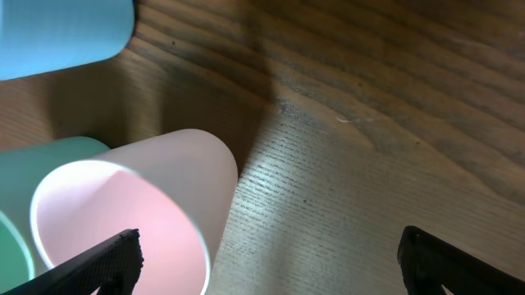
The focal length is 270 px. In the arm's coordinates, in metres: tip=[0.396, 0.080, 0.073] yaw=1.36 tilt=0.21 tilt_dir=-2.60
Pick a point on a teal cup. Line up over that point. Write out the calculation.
Teal cup: at (28, 163)
Going straight down, the gripper lands at: (281, 162)
Gap right in the picture ~ -0.125 m
Gap up in the picture ~ 0.012 m
Picture right, in the arm's axes = (cos(yaw), sin(yaw)) = (cos(1.36), sin(1.36)) = (0.209, 0.978)
Picture up, in the arm's axes = (-sin(yaw), cos(yaw)) = (-0.978, 0.209)
Move = gap right * picture right + gap up * picture up = -0.125 * (0.209, 0.978) + 0.012 * (-0.978, 0.209) = (-0.038, -0.120) m
New position = tip + move = (0.396, 0.080) + (-0.038, -0.120) = (0.358, -0.040) m
Length of the move = sqrt((-0.038)**2 + (-0.120)**2) = 0.126 m
Lined up already (within 0.02 m)? 0.126 >= 0.02, so no
